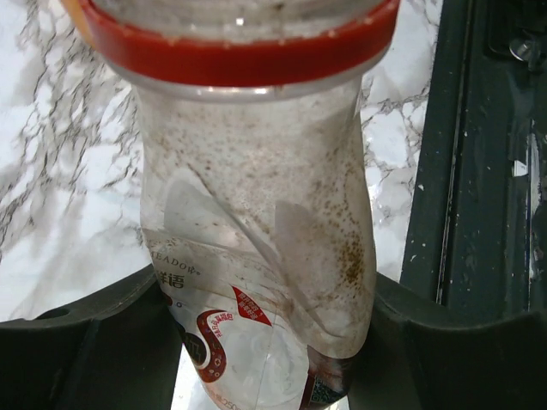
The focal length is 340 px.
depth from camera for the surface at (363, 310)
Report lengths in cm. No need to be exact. 8
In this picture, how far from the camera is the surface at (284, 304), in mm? 84
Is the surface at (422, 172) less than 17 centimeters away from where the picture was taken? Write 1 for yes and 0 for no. 0
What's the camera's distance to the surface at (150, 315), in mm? 97
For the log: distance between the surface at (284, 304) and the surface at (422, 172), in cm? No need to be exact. 25
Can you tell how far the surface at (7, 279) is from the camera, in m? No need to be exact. 0.24
